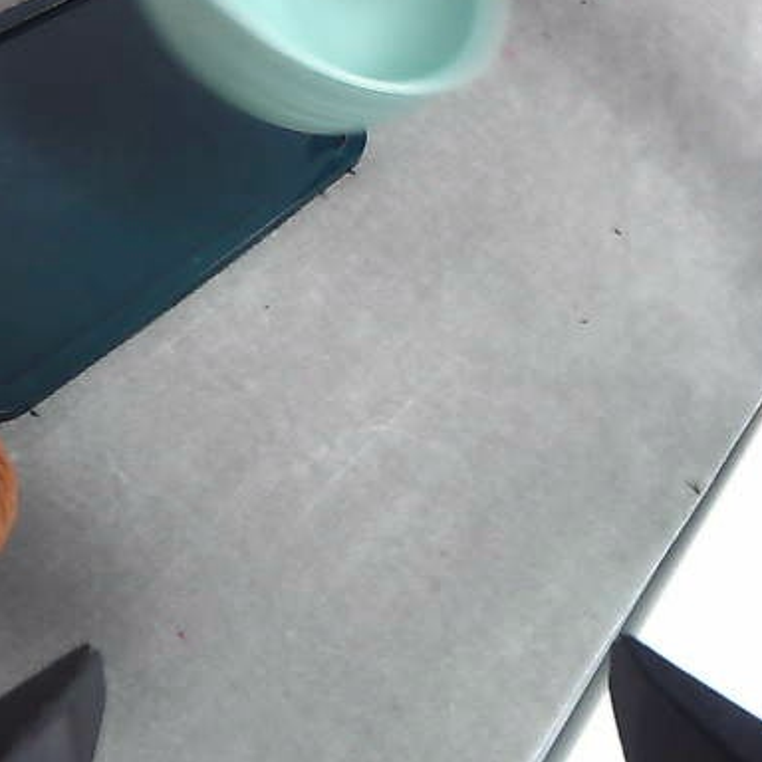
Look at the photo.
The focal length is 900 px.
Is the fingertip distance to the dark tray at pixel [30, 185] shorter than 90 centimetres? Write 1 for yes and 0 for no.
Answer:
1
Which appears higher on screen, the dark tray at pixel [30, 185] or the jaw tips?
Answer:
the dark tray at pixel [30, 185]
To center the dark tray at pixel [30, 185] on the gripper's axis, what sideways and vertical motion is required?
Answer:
14.9 centimetres left and 4.0 centimetres up
